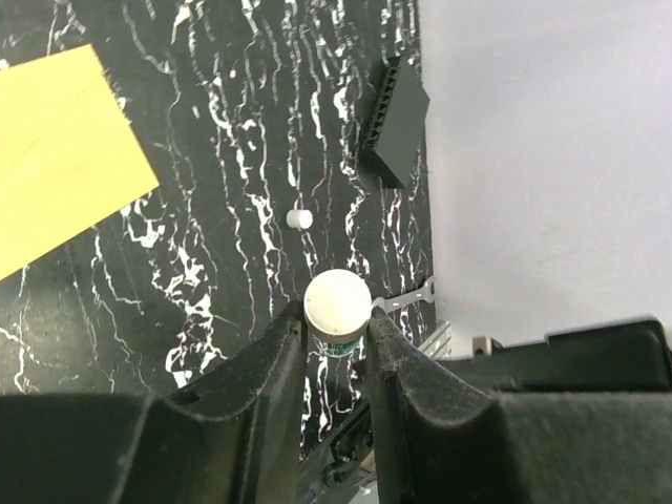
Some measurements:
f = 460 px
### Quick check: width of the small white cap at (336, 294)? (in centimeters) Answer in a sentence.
I'd estimate 1.8 cm.

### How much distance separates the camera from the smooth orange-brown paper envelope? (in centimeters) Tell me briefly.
Looks like 29.2 cm.

